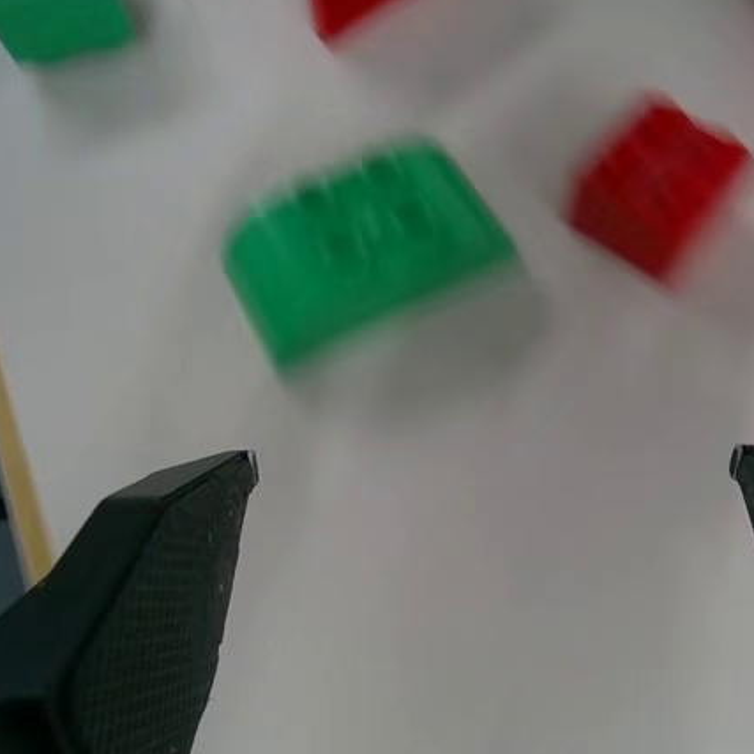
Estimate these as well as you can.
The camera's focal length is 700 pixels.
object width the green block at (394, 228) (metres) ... 0.036
